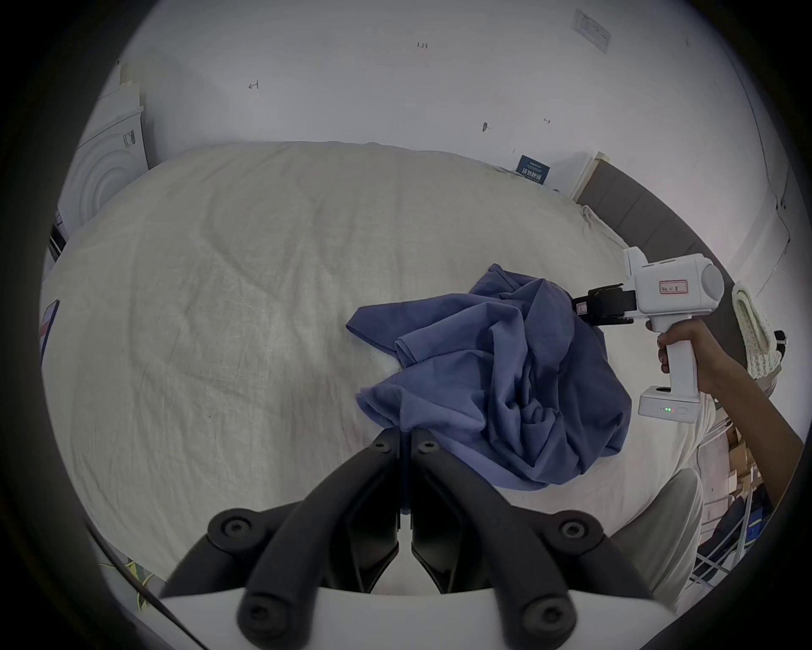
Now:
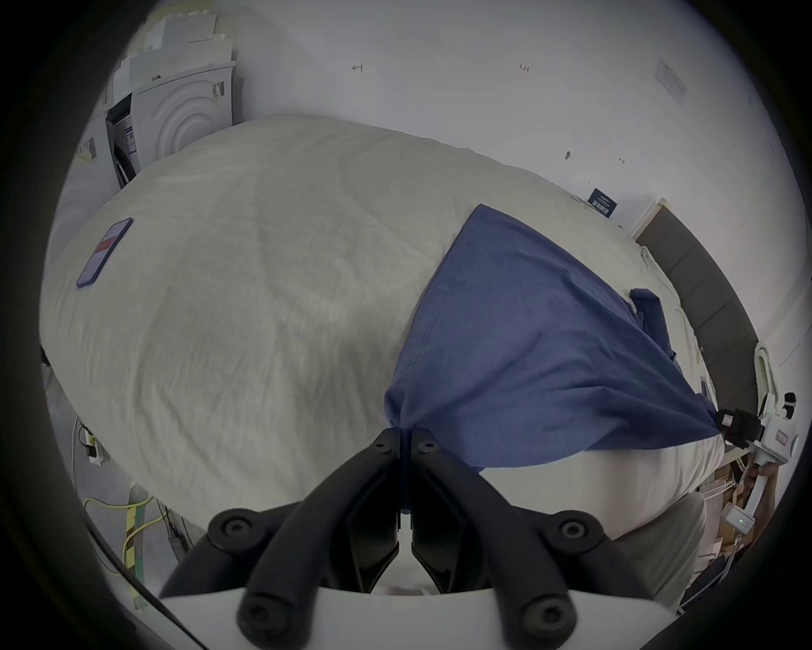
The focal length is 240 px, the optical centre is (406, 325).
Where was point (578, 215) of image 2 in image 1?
[499, 186]
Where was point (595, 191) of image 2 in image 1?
[523, 158]
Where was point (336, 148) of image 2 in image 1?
[218, 180]
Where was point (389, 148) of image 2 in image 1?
[274, 164]
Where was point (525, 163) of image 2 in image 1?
[439, 145]
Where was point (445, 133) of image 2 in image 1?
[349, 131]
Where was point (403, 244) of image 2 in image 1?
[242, 279]
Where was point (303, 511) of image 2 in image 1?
on the gripper
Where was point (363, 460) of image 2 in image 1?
on the gripper
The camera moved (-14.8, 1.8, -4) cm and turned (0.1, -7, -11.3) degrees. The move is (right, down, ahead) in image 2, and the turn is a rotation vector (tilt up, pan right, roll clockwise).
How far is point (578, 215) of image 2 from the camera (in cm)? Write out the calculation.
In image 1: (499, 186)
Lens distortion: too large to triangulate
Estimated depth ≈ 64.8 cm
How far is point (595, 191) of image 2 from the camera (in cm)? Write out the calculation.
In image 1: (523, 158)
Lens distortion: too large to triangulate
Estimated depth ≈ 81.5 cm
